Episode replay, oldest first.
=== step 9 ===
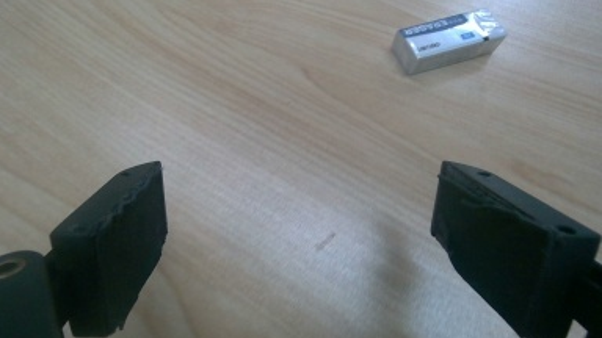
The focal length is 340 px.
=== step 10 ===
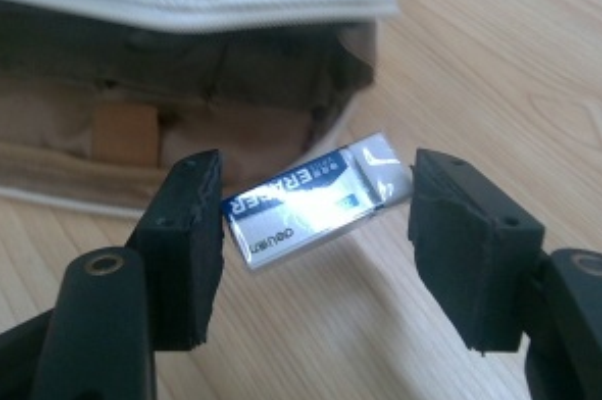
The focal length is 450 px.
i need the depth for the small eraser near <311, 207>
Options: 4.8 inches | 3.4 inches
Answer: 3.4 inches
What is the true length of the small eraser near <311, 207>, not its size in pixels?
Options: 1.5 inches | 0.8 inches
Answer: 1.5 inches
